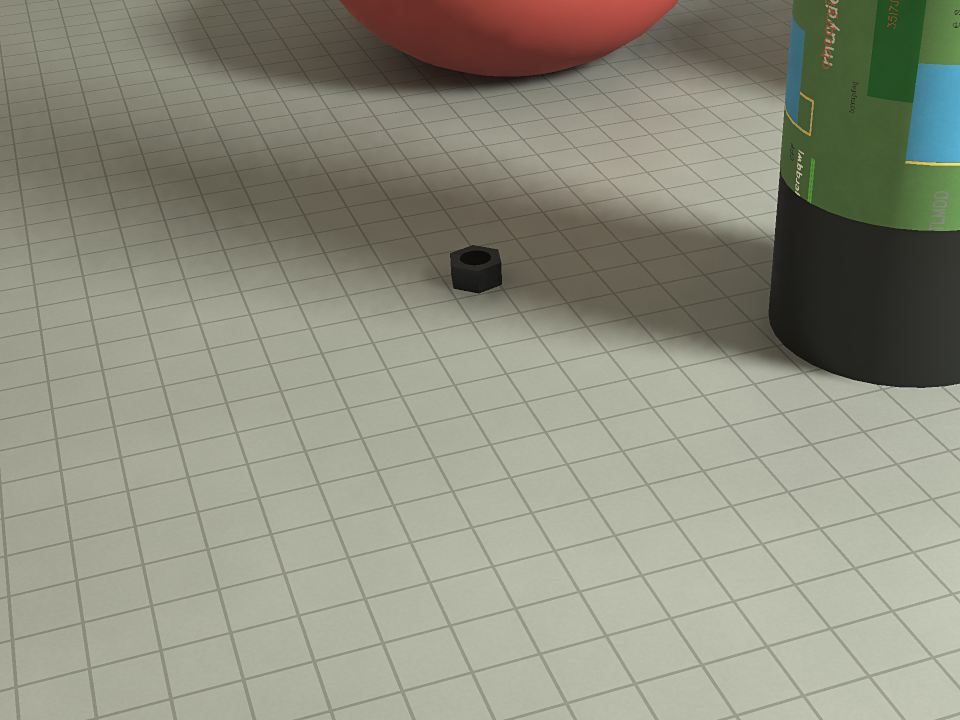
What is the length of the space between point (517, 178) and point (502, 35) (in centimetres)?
5.8

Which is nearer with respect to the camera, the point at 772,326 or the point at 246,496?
the point at 246,496

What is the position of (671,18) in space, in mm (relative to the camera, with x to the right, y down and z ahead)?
(74, -132, 543)

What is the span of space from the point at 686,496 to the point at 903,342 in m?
0.066

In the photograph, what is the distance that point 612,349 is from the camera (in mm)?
340

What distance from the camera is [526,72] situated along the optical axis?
0.484 metres

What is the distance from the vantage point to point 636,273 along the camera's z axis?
1.220 feet

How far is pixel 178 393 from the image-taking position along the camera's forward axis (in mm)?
331

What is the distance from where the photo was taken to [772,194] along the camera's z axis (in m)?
0.409

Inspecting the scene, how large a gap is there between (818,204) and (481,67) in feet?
0.636

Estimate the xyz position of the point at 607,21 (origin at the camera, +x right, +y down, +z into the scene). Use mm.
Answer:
(42, -110, 459)

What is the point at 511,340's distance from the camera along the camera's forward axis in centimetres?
34.6

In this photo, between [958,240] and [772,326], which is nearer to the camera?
[958,240]

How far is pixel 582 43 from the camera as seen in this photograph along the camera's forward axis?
46.5 cm

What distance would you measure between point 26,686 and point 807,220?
0.190 m

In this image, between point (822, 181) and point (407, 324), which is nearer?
point (822, 181)

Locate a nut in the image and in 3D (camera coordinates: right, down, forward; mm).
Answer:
(476, 269), at (-1, -23, 363)

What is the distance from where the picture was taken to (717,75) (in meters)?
0.491
